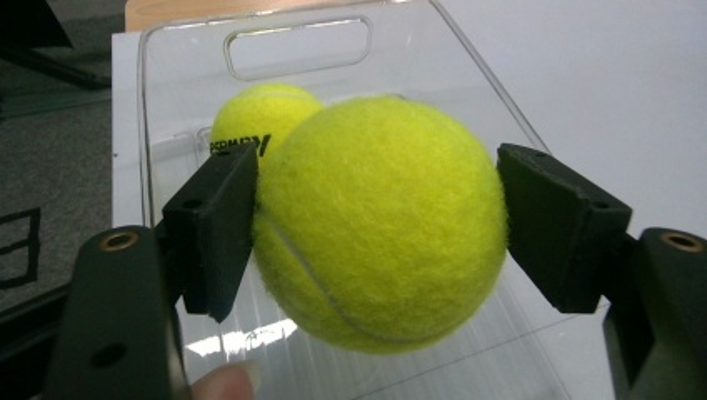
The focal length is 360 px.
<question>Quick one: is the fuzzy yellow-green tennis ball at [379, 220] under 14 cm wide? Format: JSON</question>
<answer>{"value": true}</answer>
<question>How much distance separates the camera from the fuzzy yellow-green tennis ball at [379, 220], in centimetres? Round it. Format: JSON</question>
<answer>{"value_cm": 8}</answer>
